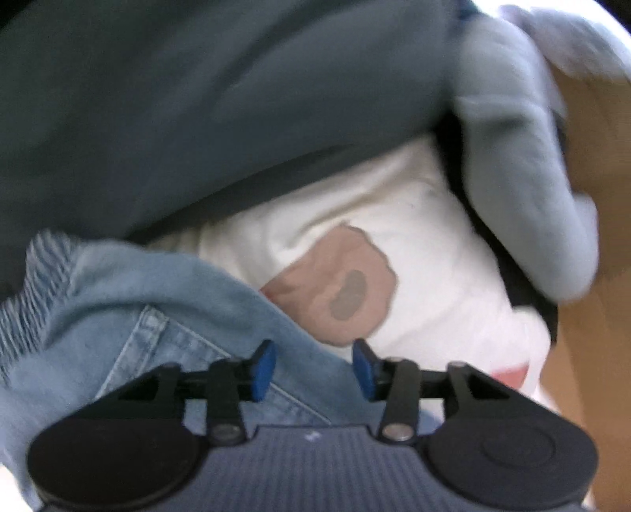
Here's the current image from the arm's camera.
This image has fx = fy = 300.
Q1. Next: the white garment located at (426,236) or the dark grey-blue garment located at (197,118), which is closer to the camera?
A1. Of the white garment located at (426,236) and the dark grey-blue garment located at (197,118), nearest the camera position is the dark grey-blue garment.

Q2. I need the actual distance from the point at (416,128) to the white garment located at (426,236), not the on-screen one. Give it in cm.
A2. A string stretched from the point at (416,128) to the white garment located at (426,236) would measure 7.6cm.

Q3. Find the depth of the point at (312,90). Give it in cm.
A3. Measured from the camera, the point at (312,90) is 12.0cm away.

